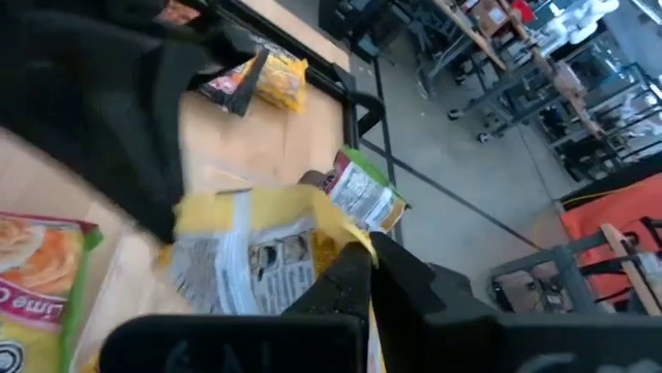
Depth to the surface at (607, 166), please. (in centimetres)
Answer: Its depth is about 473.1 cm.
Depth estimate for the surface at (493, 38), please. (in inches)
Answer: 127.6 in.
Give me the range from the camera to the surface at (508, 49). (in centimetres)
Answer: The depth is 330.6 cm.
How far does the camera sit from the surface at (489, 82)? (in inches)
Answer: I'd say 148.4 in.
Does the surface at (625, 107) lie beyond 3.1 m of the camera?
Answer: Yep
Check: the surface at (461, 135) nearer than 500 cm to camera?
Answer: Yep
